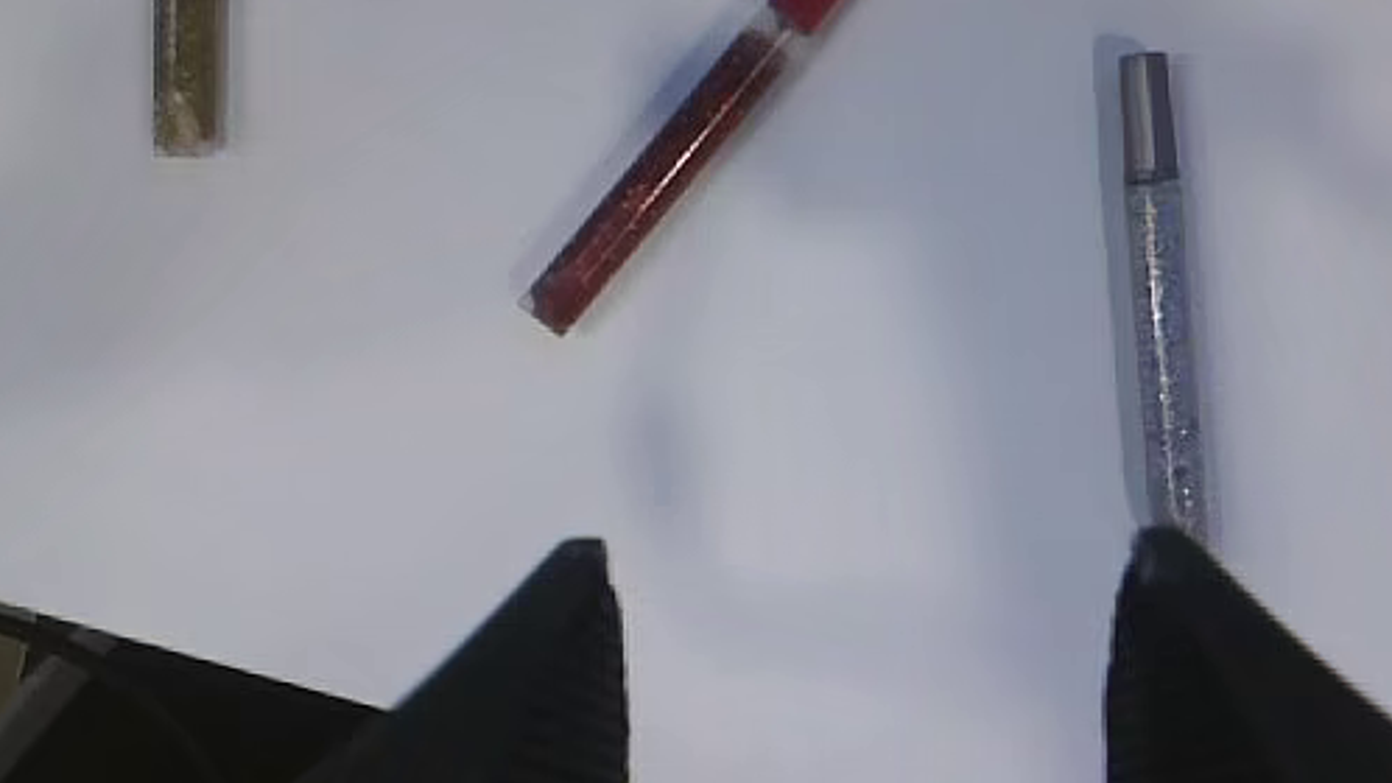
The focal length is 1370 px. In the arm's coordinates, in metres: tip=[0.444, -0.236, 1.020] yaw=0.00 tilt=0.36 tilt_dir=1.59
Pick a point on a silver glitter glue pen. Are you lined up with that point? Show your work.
Silver glitter glue pen: at (1155, 177)
Spot straight below the gripper: (847, 319)
Error right in the image ≈ 0.077 m
Error up in the image ≈ 0.036 m
Image right, in the arm's axes = (cos(yaw), sin(yaw)) = (cos(0.00), sin(0.00)) = (1.000, 0.000)
Image up, in the arm's axes = (-sin(yaw), cos(yaw)) = (0.000, 1.000)
Move = error right × image right + error up × image up = 0.077 × (1.000, 0.000) + 0.036 × (0.000, 1.000) = (0.077, 0.036) m
New position = tip + move = (0.444, -0.236) + (0.077, 0.036) = (0.521, -0.200) m
Length of the move = √(0.077² + 0.036²) = 0.085 m
Lined up (within 0.02 m)? 0.085 ≥ 0.02, so no
